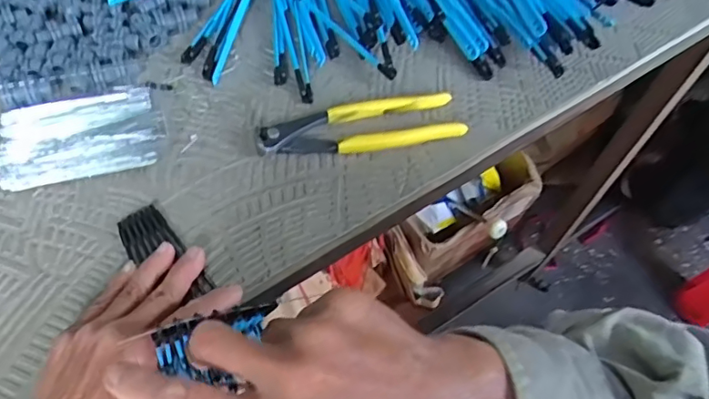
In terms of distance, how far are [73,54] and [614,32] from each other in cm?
48.6

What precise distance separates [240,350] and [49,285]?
0.713 feet

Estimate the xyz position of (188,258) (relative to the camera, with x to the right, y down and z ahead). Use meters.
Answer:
(-0.113, 0.040, 0.367)

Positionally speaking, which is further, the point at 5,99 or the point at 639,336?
the point at 5,99

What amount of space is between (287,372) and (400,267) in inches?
34.56

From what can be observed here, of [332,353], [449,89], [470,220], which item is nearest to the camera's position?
[332,353]

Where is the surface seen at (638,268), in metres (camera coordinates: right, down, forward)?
(0.591, 0.150, 1.244)

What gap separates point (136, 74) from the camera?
46.0cm

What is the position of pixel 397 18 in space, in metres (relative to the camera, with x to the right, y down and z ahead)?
(0.035, -0.158, 0.515)

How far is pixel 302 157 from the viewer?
44.5 cm

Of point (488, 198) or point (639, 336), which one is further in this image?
point (488, 198)

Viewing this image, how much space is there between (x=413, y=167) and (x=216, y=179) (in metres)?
0.155

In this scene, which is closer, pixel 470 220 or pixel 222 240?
pixel 222 240

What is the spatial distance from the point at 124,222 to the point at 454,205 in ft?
2.734

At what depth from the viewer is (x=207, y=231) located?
1.285 ft

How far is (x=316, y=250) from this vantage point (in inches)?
15.66

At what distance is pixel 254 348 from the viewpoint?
21.0cm

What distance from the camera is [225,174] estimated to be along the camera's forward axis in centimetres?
42.4

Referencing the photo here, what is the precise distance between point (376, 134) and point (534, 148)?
92.6 centimetres

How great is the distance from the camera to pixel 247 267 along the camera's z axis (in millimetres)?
382

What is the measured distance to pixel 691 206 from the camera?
1.119 m

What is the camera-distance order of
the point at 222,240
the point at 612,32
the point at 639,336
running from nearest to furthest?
the point at 639,336 < the point at 222,240 < the point at 612,32

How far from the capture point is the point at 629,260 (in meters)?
1.258
